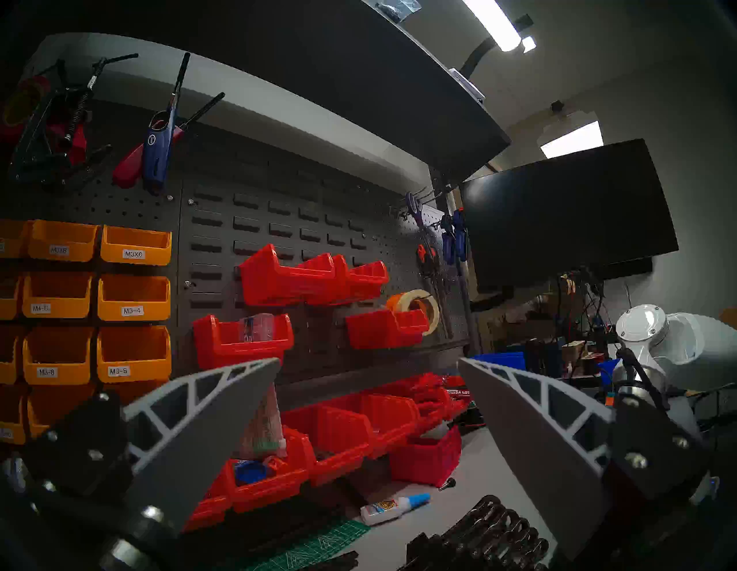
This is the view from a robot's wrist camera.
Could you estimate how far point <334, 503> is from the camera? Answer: 42.5 centimeters
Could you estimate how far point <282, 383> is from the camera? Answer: 51.5 centimeters
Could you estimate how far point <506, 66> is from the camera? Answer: 147.0 centimeters
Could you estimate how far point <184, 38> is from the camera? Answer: 44.7 centimeters
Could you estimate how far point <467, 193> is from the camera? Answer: 88.9 centimeters
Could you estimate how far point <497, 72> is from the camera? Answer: 151.9 centimeters
